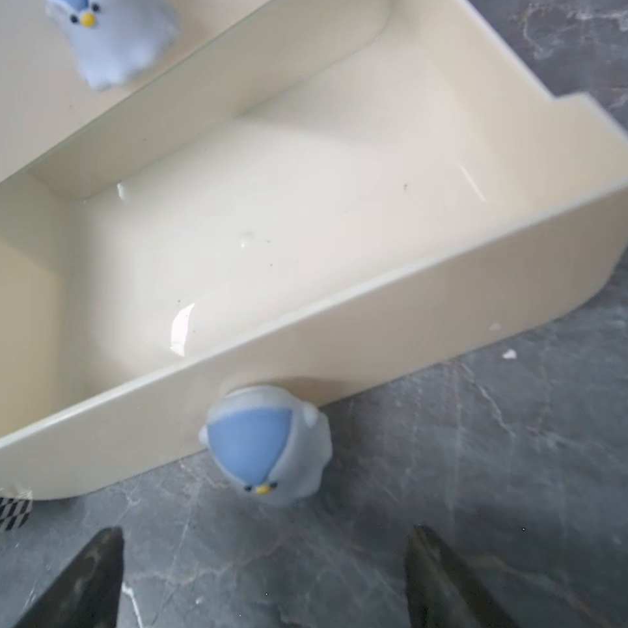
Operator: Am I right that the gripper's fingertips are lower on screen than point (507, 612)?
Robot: No.
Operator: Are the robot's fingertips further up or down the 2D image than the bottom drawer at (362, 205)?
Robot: In the 2D image, the robot's fingertips appear further down.
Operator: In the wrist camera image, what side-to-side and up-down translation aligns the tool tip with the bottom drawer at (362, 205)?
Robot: Move the gripper 3.3 cm to the right and 4.5 cm up.
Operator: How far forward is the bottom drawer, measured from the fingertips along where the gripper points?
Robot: Approx. 8.5 cm.
